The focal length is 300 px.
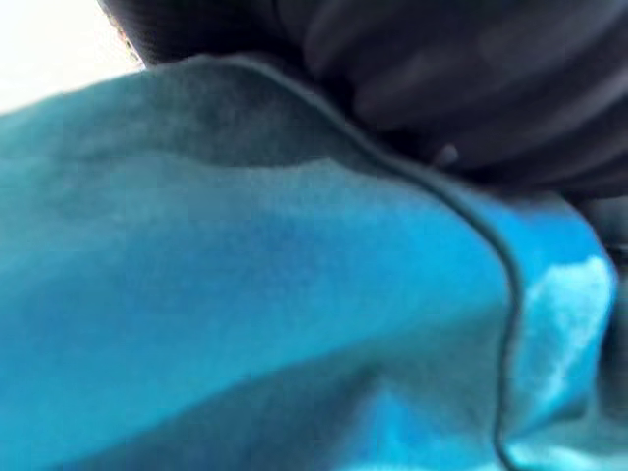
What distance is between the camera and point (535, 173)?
0.217ft

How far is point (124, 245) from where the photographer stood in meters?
0.079

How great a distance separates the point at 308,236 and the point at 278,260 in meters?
0.013

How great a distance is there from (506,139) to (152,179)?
84 millimetres

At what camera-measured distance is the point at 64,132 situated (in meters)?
0.081

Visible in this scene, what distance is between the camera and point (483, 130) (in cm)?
6.0

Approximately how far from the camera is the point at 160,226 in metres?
0.079

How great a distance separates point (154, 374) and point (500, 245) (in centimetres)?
8.4

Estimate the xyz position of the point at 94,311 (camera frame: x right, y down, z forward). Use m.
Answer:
(-0.054, 0.016, 0.071)

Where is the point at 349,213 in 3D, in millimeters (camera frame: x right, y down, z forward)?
(7, -8, 73)

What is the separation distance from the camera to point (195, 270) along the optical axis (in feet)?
0.264

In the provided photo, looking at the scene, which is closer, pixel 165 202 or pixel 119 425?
pixel 119 425

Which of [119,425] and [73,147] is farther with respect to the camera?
[73,147]

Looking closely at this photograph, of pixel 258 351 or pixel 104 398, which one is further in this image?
pixel 258 351

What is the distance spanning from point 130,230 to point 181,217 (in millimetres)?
16

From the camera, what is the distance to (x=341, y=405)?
0.207ft

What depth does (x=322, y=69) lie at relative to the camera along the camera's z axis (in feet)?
0.210

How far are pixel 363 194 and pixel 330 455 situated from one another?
0.057 m

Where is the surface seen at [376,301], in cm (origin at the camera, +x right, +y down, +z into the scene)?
(1.5, 1.5, 8.1)

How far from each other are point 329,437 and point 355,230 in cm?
4.6

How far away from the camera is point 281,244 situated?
0.074 meters
